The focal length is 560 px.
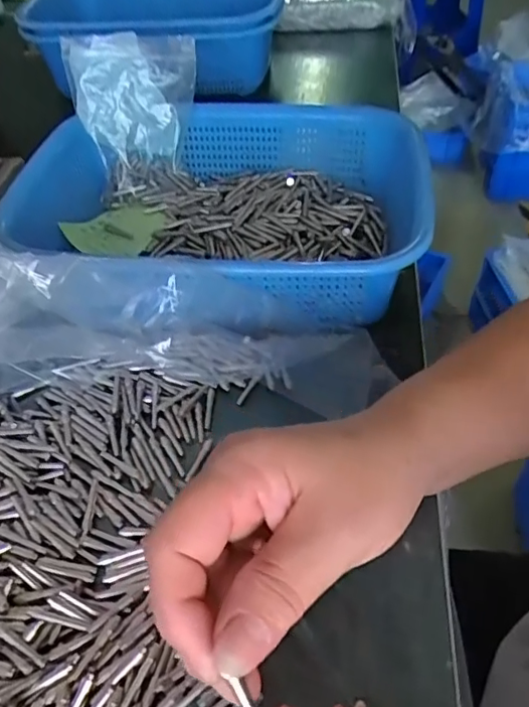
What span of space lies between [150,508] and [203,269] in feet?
0.445

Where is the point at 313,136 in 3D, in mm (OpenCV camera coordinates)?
(40, -179, 467)

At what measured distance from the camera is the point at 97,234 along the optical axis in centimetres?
46.7

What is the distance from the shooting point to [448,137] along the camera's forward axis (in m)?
2.052

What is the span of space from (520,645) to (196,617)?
0.297m

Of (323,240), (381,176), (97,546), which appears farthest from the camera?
(381,176)

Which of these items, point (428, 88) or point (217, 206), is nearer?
point (217, 206)

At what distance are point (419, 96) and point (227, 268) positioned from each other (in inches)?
87.24

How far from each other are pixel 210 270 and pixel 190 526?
0.573ft

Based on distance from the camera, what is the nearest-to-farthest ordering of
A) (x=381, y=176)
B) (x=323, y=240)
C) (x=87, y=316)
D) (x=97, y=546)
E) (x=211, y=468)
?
(x=211, y=468)
(x=97, y=546)
(x=87, y=316)
(x=323, y=240)
(x=381, y=176)

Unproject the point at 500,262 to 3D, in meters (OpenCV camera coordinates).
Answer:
(0.539, -0.208, 1.288)

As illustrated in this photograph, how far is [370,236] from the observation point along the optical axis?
435 millimetres

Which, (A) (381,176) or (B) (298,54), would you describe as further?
(B) (298,54)

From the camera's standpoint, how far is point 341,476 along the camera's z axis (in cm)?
19.6

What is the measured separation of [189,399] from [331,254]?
155mm

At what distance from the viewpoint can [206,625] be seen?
17.9 cm

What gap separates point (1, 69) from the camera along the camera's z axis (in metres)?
0.656

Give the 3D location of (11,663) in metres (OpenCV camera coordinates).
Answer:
(-0.108, 0.132, 0.241)

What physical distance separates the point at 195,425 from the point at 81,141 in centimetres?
27.4

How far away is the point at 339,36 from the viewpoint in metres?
0.820

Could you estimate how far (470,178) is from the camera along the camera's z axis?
2.332 m

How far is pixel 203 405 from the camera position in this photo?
0.348 meters

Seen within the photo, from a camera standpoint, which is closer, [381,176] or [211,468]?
[211,468]
